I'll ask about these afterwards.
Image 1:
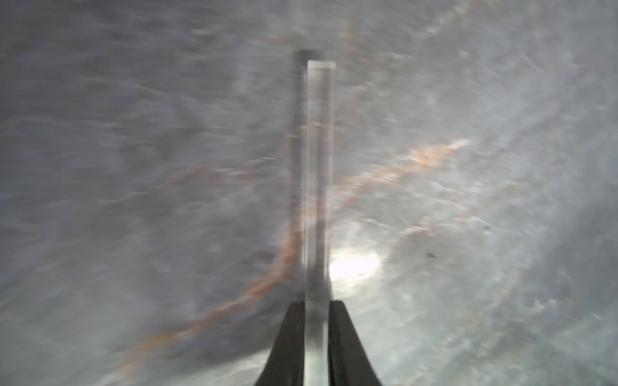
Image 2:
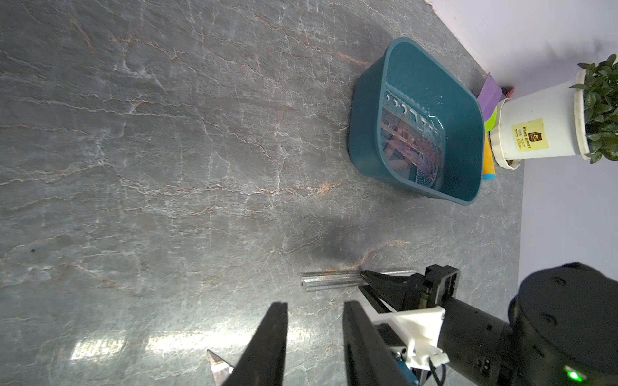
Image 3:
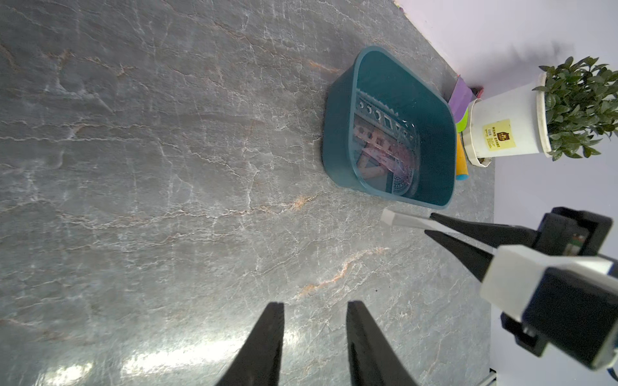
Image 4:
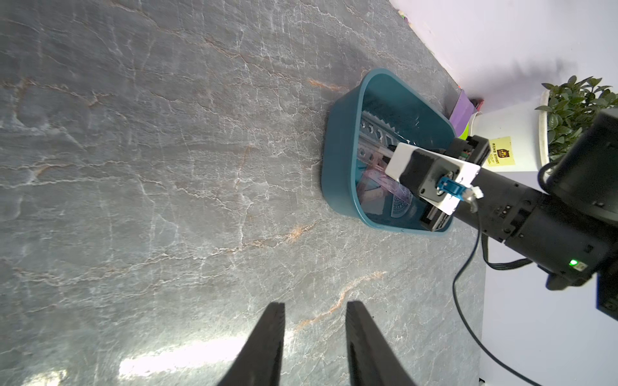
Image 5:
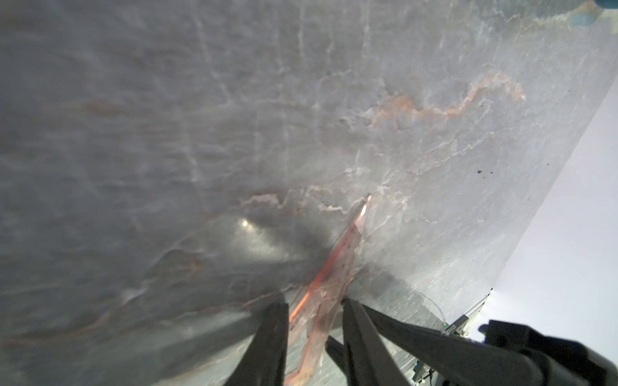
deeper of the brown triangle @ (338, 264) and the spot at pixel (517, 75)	The spot at pixel (517, 75).
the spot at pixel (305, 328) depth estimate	11.4 cm.
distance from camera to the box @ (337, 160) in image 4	22.9 cm.
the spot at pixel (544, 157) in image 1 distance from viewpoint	11.7 cm.
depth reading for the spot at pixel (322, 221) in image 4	26.7 cm.
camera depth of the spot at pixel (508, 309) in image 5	56.7 cm.
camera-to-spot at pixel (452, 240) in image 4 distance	49.1 cm.
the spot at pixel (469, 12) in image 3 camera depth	42.1 cm.
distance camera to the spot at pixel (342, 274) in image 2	28.2 cm.
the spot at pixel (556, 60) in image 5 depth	18.2 cm.
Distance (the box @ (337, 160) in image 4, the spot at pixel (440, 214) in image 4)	11.4 cm.
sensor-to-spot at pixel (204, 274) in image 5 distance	6.8 cm.
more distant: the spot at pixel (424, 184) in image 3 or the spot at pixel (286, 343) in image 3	The spot at pixel (424, 184) in image 3.
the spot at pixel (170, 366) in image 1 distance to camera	8.8 cm.
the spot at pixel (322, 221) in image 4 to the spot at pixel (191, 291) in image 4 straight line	14.9 cm.
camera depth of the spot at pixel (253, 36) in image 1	7.7 cm.
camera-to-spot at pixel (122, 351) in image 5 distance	6.3 cm.
